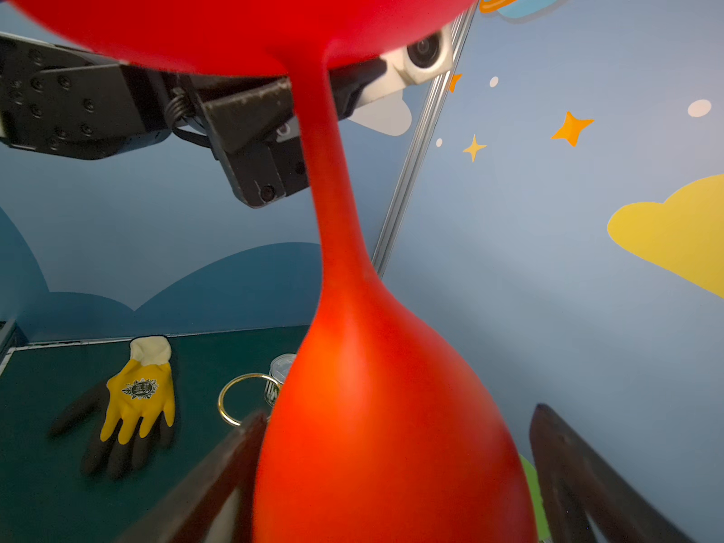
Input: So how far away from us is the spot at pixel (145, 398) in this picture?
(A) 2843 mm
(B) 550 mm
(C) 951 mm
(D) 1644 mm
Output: B
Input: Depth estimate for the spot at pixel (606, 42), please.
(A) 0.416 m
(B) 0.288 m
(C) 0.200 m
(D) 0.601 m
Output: A
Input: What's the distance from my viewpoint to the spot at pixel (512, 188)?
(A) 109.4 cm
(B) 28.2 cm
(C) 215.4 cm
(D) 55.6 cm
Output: D
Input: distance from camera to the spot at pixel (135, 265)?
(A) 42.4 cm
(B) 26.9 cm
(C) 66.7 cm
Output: C
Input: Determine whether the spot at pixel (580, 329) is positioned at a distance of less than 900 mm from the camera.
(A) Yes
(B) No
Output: A
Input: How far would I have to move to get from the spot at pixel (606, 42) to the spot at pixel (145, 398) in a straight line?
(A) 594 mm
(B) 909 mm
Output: B
